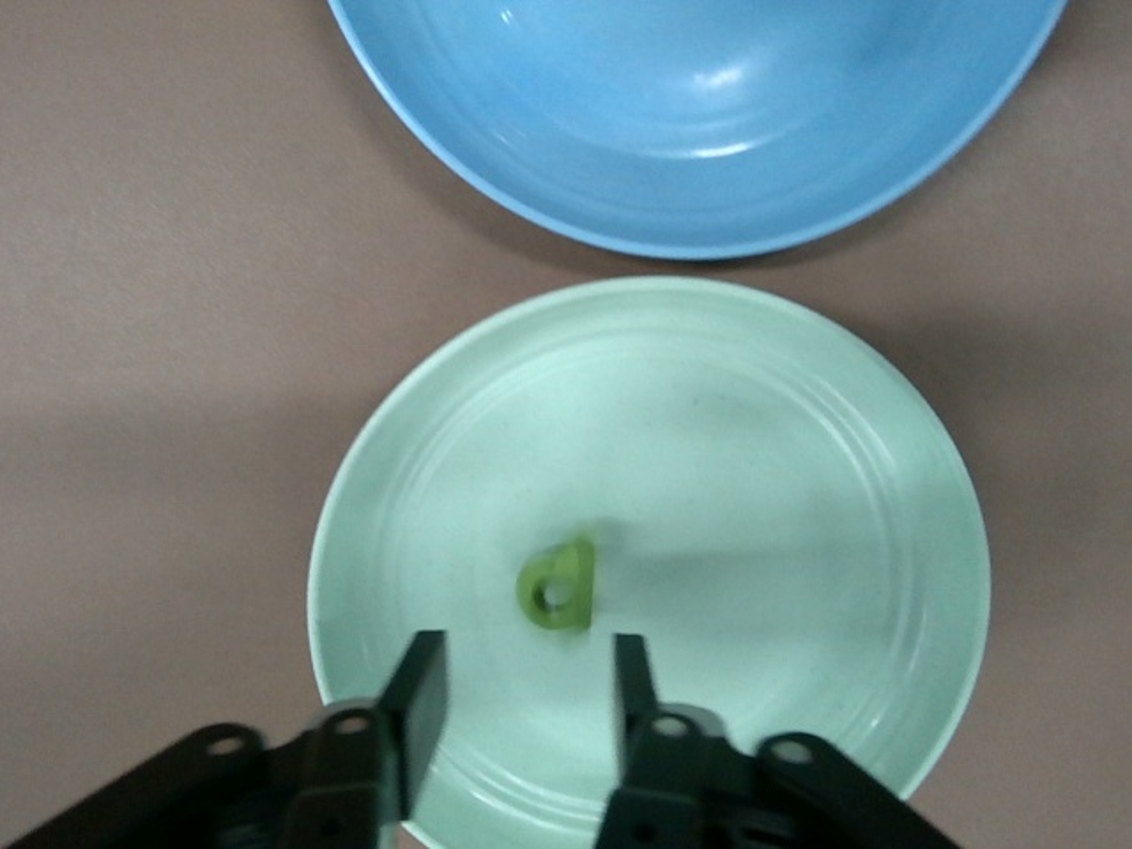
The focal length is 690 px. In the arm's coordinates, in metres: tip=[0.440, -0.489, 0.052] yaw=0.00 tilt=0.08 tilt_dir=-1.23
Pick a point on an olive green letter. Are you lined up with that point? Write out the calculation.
Olive green letter: pixel (561, 588)
Spot straight below the gripper: (533, 620)
Offset right in the picture ≈ 0.009 m
Offset up in the picture ≈ 0.007 m
Picture right, in the arm's axes = (cos(yaw), sin(yaw)) = (cos(0.00), sin(0.00)) = (1.000, 0.000)
Picture up, in the arm's axes = (-sin(yaw), cos(yaw)) = (0.000, 1.000)
Move = offset right × picture right + offset up × picture up = 0.009 × (1.000, 0.000) + 0.007 × (0.000, 1.000) = (0.009, 0.007) m
Target = tip + move = (0.440, -0.489) + (0.009, 0.007) = (0.449, -0.482) m
Distance to move = √(0.009² + 0.007²) = 0.011 m
Lined up (within 0.02 m)? 0.011 < 0.02, so yes
